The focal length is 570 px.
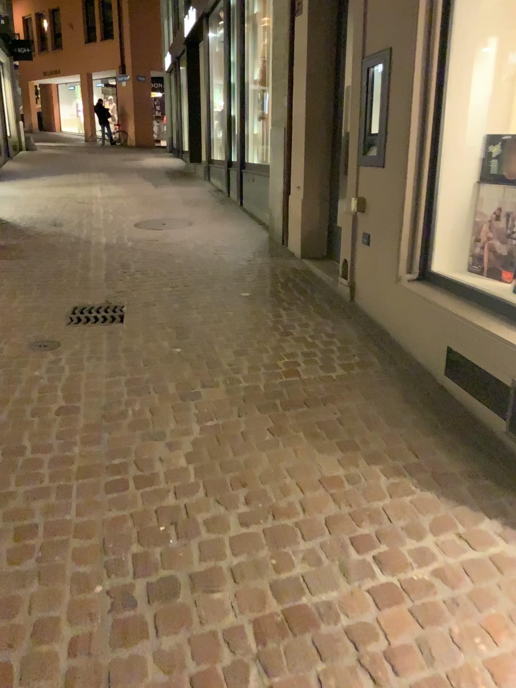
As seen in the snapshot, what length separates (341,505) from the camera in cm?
201

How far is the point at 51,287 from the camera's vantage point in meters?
4.50

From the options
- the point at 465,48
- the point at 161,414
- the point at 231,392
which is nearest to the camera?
the point at 161,414

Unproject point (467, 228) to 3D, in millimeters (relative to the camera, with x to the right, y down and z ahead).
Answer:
(1211, -621, 3270)

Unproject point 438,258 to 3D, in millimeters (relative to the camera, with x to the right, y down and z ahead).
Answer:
(1060, -459, 3330)

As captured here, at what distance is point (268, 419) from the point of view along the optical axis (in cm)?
258

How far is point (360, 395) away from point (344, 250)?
165 centimetres

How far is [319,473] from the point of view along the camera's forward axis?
219cm

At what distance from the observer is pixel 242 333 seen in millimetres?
3553

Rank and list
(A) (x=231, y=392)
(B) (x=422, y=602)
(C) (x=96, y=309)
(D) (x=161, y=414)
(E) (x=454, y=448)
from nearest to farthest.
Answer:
1. (B) (x=422, y=602)
2. (E) (x=454, y=448)
3. (D) (x=161, y=414)
4. (A) (x=231, y=392)
5. (C) (x=96, y=309)

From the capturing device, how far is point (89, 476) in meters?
2.19

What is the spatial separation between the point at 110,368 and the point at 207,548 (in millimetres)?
1498

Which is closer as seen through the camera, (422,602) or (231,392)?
(422,602)

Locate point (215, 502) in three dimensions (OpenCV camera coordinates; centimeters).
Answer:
(-15, 60, 205)

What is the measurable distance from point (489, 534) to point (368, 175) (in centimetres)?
251

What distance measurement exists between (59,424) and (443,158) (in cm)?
246

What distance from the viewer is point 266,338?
3.47 metres

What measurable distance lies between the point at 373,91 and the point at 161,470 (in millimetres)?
2677

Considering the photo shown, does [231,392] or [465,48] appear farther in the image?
[465,48]

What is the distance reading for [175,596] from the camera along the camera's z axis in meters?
1.65

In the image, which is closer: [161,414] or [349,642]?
[349,642]

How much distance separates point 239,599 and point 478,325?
1614mm

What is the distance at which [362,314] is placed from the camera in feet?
12.6
